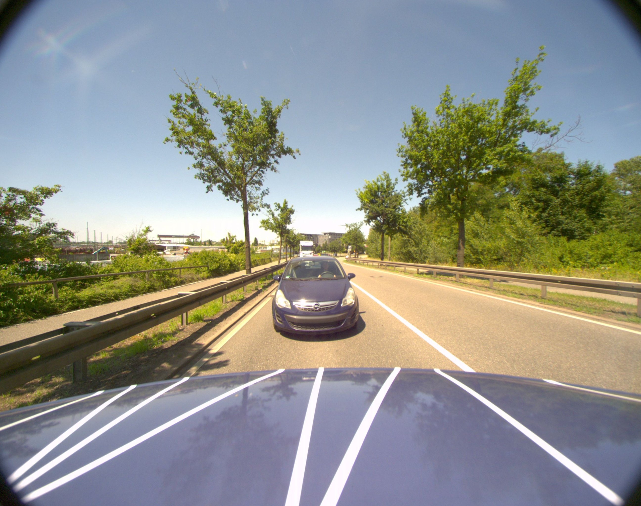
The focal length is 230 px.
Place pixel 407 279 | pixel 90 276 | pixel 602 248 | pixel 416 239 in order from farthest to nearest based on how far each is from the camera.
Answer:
pixel 416 239, pixel 602 248, pixel 407 279, pixel 90 276

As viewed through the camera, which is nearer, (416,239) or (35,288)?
(35,288)

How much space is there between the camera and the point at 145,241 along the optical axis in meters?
15.7

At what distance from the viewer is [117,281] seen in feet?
28.6

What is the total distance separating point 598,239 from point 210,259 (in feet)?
82.1

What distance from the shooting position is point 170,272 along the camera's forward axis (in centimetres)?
977

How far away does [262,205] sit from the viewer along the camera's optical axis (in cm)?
1082

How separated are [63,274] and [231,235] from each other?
2068cm

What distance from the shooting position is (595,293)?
511 centimetres

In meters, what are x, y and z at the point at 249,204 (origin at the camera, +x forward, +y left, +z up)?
(11.25, 3.63, 2.55)

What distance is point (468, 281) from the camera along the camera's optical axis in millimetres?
11492

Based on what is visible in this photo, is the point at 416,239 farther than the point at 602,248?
Yes

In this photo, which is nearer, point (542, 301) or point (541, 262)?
point (542, 301)

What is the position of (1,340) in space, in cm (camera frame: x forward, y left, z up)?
(422, 600, -159)

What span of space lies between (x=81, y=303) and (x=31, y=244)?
3332 millimetres

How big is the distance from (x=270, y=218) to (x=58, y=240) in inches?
600

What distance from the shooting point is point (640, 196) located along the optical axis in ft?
91.4

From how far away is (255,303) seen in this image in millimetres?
7431

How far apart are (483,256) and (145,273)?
24148 millimetres

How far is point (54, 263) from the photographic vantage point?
7.10 metres

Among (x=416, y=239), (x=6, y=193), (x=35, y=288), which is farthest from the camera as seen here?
(x=416, y=239)

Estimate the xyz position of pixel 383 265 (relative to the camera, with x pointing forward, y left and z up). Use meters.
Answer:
(23.61, -6.47, -1.01)

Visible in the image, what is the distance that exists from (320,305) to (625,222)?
41117 mm
